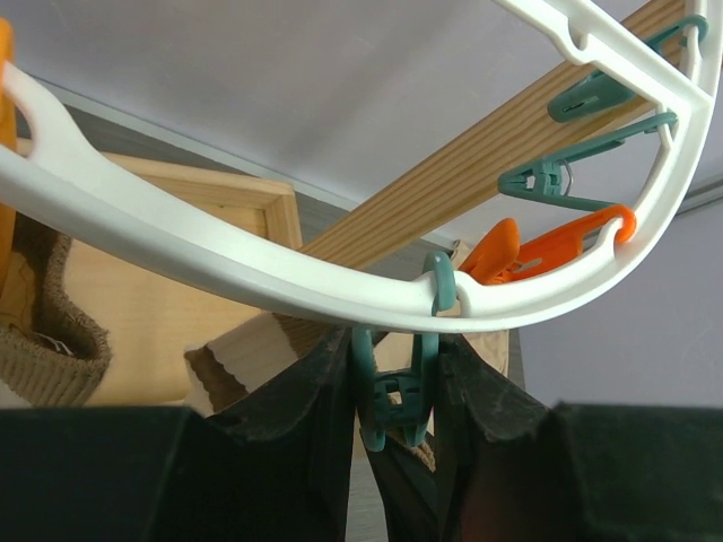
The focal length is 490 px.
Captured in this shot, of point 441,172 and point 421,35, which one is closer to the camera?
point 441,172

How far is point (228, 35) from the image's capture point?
451 mm

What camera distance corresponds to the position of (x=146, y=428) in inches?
1.40

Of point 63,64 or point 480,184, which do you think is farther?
point 63,64

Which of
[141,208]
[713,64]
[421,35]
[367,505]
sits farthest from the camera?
[367,505]

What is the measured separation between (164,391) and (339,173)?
13.40 inches

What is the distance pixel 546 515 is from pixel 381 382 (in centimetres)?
7.9

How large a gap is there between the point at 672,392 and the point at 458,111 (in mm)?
475

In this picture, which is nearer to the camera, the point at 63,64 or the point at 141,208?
the point at 141,208

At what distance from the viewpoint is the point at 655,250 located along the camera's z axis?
2.284 feet

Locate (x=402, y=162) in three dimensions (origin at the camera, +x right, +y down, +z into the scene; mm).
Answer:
(54, -140, 625)

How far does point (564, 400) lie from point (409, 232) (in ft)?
1.748

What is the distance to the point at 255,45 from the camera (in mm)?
461

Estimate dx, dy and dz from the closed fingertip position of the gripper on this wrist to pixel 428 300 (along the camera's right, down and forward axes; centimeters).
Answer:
(0.6, -1.2, -4.1)

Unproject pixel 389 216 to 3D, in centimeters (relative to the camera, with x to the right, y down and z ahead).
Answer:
(2.2, -4.2, 37.7)

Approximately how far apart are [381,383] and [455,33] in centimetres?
41.5

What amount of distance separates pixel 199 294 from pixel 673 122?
439 mm

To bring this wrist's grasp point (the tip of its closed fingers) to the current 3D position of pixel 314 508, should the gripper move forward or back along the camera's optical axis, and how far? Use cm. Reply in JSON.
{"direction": "back", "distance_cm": 7.2}

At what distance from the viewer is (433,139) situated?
0.583 meters

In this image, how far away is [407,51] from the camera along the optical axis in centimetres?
46.4

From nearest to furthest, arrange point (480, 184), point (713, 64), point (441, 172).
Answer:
point (713, 64), point (480, 184), point (441, 172)

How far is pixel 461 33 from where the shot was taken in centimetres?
44.3

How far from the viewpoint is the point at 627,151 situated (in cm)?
59.4

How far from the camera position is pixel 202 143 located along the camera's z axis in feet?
1.912

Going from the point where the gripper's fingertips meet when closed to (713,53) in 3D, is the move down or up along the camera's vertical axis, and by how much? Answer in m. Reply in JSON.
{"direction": "up", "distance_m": 0.108}

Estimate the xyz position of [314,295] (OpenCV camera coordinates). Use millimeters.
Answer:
(-9, 5, 93)

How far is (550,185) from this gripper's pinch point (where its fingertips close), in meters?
0.101
